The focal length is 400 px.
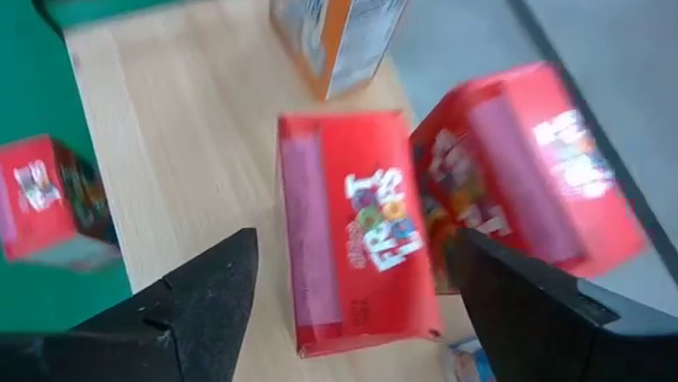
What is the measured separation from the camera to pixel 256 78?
10.15 inches

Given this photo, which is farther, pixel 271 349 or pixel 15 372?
pixel 271 349

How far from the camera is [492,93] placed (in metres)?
0.134

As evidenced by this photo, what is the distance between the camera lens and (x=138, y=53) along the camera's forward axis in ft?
0.821

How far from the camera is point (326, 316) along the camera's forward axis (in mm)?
107

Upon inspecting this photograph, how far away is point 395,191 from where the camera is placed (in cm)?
12.1

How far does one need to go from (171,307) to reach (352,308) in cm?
5.6

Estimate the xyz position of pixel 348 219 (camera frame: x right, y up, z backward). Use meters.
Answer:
(0.003, -0.008, -0.117)

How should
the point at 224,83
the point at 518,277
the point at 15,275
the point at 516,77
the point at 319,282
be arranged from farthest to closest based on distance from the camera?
the point at 15,275 → the point at 224,83 → the point at 516,77 → the point at 319,282 → the point at 518,277

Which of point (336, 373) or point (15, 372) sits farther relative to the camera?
point (336, 373)

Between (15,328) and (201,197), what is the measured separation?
23.8 cm

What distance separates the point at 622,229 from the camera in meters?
0.126

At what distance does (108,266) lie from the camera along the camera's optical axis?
348mm

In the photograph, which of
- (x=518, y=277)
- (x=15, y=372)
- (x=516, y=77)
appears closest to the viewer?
(x=15, y=372)

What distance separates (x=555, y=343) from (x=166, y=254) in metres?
0.203

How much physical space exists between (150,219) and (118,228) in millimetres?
18

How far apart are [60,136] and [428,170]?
366 millimetres

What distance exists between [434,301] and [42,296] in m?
0.363

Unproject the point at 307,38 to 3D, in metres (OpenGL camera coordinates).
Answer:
(-0.018, 0.085, -0.221)

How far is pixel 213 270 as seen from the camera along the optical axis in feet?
0.257

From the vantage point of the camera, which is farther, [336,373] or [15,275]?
[15,275]

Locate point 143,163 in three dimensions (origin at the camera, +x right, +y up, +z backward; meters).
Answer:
(-0.116, 0.016, -0.233)

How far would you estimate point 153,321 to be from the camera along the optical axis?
0.197 feet
